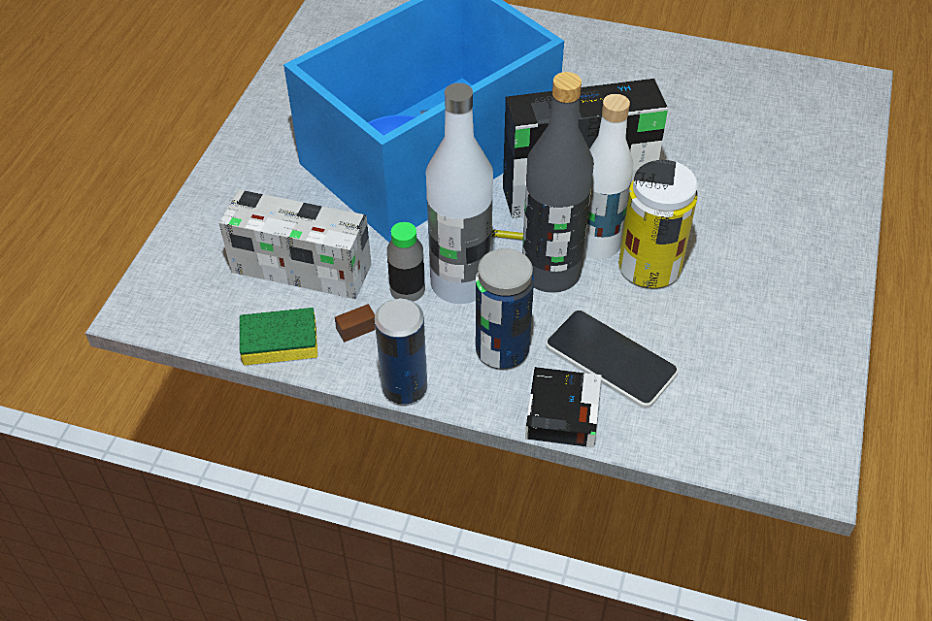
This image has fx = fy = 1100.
What distance is there between the jar at (657, 223) and the box at (296, 244), in feet?
~1.4 feet
How far is the can at (401, 350) from point (316, 139), in feet?
~1.3 feet
what depth is the box at (296, 244) at
Use feet.
~4.3 feet
How far back from the lens is the can at (401, 350), in feet?
~3.9 feet
distance from camera to point (524, 289), in feet?
~3.9 feet
Is point (189, 2) nearer the camera than point (635, 190), or is it the reverse?
point (635, 190)
Which one is closer to the lens, the jar at (657, 223) or point (471, 4), in this image?
the jar at (657, 223)
